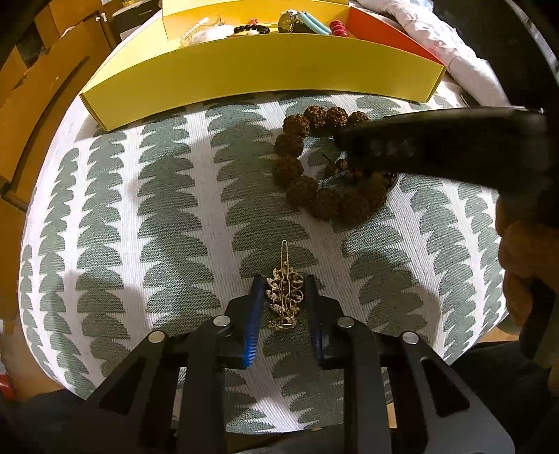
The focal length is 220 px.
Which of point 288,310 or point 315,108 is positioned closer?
point 288,310

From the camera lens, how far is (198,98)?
14.7 centimetres

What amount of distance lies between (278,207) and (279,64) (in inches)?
4.38

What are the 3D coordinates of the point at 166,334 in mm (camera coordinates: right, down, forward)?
(-44, 41, 68)

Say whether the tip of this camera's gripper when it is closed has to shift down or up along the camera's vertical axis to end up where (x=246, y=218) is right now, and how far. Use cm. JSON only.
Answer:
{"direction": "up", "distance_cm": 4.1}

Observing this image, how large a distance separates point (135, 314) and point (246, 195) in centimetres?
10.9

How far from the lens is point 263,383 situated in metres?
0.10

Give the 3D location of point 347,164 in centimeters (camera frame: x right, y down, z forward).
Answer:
(4.8, -4.5, 14.4)

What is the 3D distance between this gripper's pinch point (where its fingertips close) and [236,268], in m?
0.03

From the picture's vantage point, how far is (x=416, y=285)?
12.5 centimetres

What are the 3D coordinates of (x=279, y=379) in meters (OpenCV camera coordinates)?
(-0.001, 0.090, 0.106)

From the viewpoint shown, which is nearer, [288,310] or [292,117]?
[288,310]

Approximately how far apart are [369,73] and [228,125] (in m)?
0.13

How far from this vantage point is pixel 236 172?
0.15m

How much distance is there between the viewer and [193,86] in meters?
0.14

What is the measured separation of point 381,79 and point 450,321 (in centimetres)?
21.0

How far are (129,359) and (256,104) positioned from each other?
0.19m

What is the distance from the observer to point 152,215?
13.1 cm

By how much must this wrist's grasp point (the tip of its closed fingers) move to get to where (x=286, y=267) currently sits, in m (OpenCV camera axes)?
(0.004, -0.011, -0.004)

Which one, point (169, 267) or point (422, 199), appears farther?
point (422, 199)

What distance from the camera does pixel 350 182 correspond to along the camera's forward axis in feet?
0.47

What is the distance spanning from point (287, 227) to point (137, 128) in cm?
16.7

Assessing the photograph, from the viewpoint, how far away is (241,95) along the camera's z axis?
0.17 metres

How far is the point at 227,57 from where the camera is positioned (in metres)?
0.12

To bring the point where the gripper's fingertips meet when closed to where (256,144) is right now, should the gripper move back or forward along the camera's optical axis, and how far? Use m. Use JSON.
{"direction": "forward", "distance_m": 0.022}
